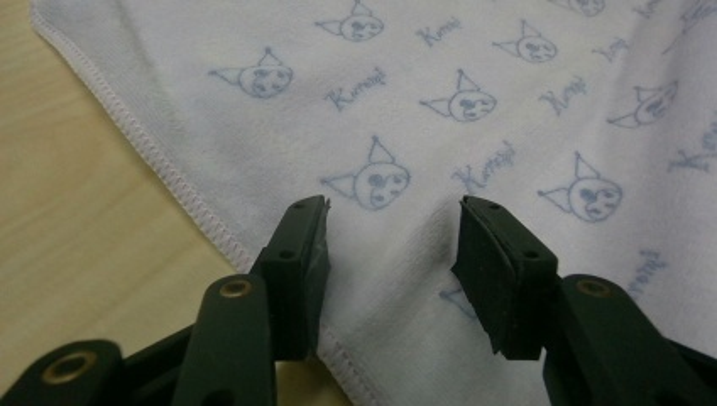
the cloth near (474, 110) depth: 163 mm
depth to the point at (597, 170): 156 mm
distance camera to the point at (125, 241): 112 mm
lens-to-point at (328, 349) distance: 87 mm
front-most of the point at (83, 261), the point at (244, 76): The point at (83, 261)
